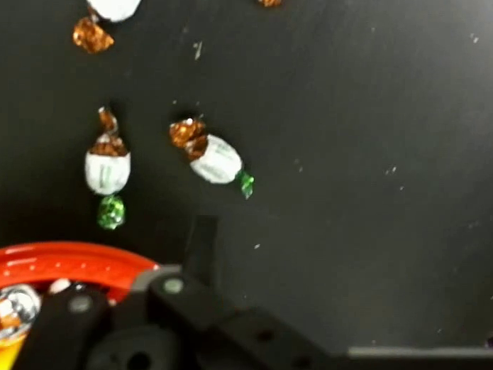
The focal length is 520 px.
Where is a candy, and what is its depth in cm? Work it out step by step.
Pixel: (215, 158)
Edge pixels: (198, 174), (226, 142)
Size in the image = sqrt((226 - 198)**2 + (174 - 142)**2) = 43 px
Real size ~ 2.2 cm
Depth = focal length * real size / size in the image = 520 * 2.2 / 43 = 26.6 cm
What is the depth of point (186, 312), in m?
0.105
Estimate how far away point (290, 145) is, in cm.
27.9
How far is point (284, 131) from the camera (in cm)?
27.5
